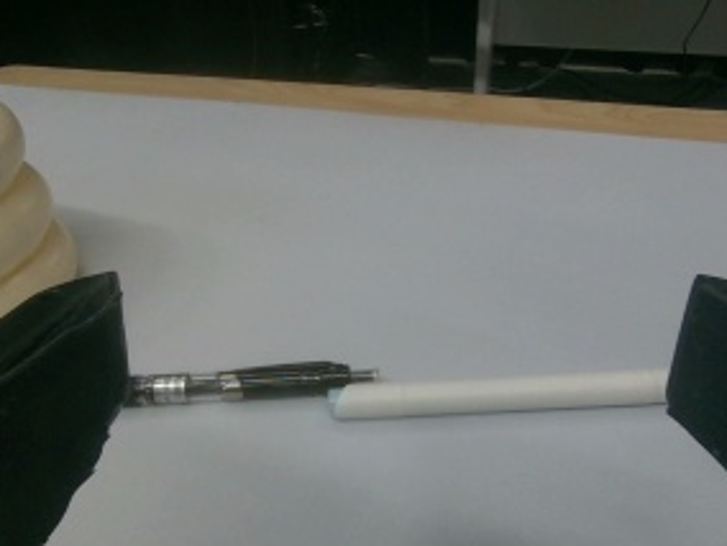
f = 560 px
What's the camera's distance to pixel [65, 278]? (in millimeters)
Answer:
266 mm
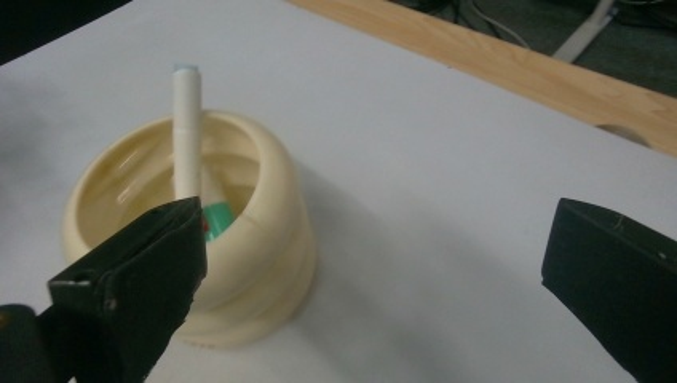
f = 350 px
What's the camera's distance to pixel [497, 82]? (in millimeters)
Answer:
339 mm
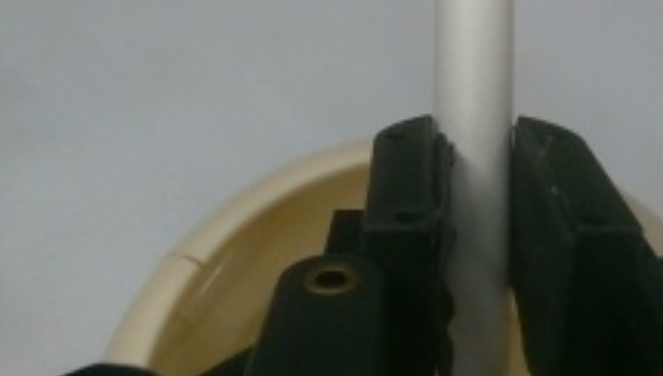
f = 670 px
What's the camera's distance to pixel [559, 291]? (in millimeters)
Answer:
74 mm
